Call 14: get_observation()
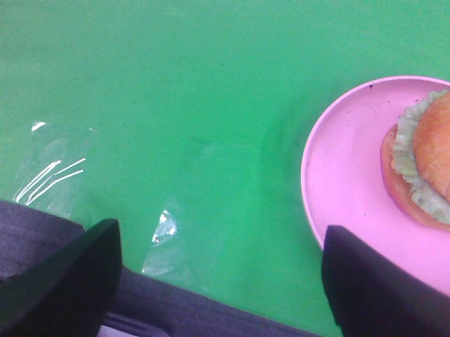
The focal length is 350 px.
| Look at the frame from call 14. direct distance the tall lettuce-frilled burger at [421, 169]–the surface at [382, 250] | 8.1 centimeters |
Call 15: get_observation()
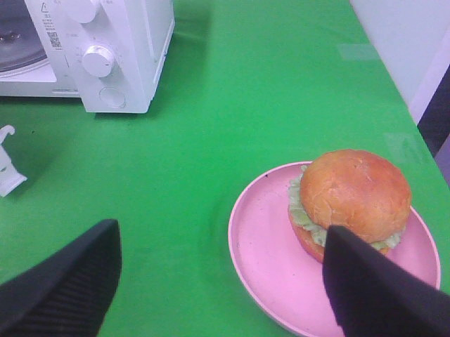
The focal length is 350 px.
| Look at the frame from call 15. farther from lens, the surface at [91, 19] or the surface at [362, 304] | the surface at [91, 19] |
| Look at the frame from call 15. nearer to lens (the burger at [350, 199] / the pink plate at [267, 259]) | the burger |
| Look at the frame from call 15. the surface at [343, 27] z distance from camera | 70.8 centimeters |
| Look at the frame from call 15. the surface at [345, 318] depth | 10.4 centimeters |
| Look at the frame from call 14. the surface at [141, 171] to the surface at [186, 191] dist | 4.5 centimeters |
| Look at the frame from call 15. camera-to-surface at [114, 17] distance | 40.9 centimeters |
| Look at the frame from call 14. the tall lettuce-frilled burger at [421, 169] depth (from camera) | 24.9 centimeters |
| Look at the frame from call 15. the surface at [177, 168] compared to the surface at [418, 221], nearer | the surface at [418, 221] |
